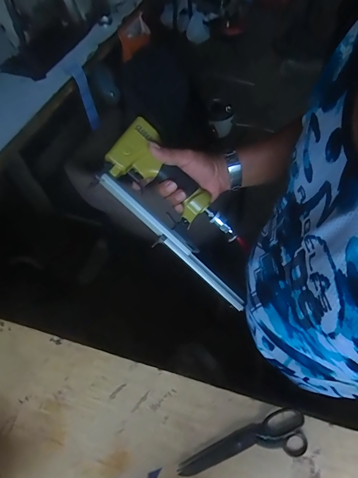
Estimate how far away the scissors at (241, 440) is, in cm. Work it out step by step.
Edges: (177, 467), (307, 444)
Physical span parallel to the image plane: about 19.2 cm
Apparent span = sqrt((307 - 177)^2 + (467 - 444)^2) = 132 px
Focal length: about 320 px
Depth = focal length * physical span / apparent span = 320 * 19.2 / 132 = 46.5 cm
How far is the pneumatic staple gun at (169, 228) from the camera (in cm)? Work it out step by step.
Edges: (106, 153), (242, 291)
Physical span parallel to the image plane: about 30.2 cm
Apparent span = sqrt((242 - 106)^2 + (291 - 153)^2) = 194 px
Depth = focal length * physical span / apparent span = 320 * 30.2 / 194 = 49.8 cm
